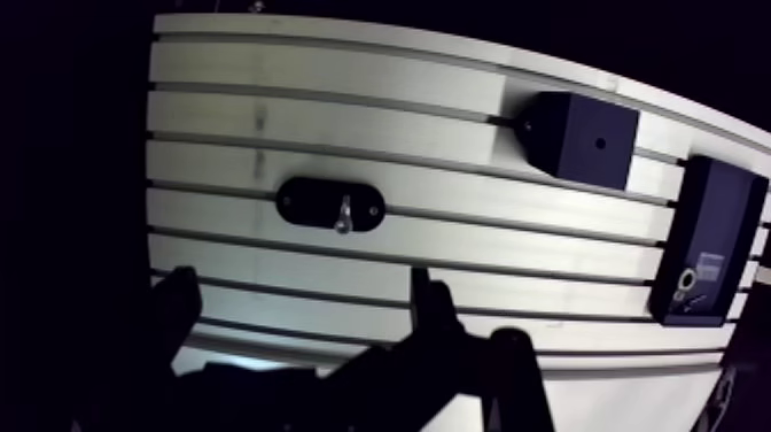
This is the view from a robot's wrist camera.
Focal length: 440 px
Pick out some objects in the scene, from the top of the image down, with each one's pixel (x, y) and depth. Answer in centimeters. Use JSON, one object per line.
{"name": "black box", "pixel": [578, 138], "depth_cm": 33.7}
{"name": "black oval plate", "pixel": [304, 201], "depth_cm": 40.8}
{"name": "black box", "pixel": [719, 205], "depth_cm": 42.7}

